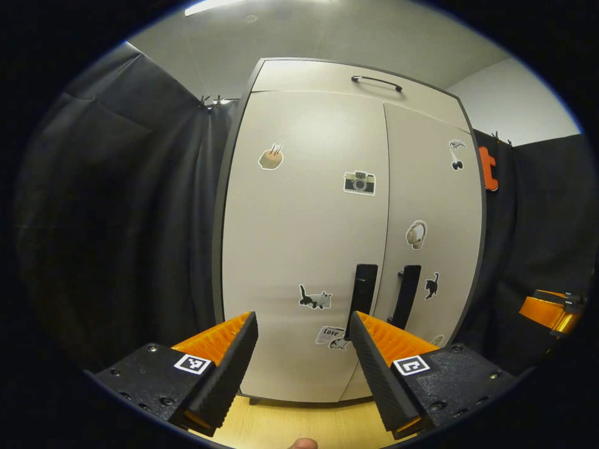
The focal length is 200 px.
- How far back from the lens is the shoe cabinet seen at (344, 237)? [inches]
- 12.1 inches
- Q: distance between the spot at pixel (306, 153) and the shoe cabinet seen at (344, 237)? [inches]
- 6.5 inches
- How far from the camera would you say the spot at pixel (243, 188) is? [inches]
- 12.0 inches
